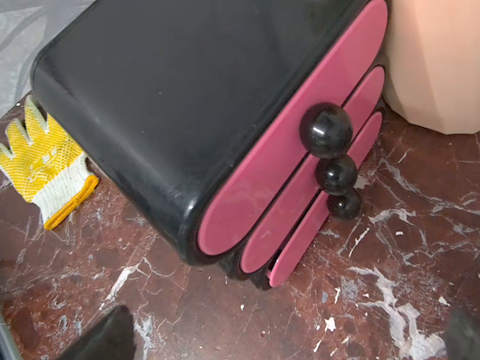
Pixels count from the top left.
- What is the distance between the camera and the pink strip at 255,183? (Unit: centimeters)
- about 17.0 centimeters
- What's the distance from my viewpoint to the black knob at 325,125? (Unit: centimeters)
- about 17.3 centimeters
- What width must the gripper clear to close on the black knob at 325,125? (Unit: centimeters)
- about 3.0 centimeters
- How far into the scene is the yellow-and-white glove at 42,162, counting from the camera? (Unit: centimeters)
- about 43.2 centimeters
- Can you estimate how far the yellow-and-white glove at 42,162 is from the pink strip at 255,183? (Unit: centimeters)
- about 41.4 centimeters
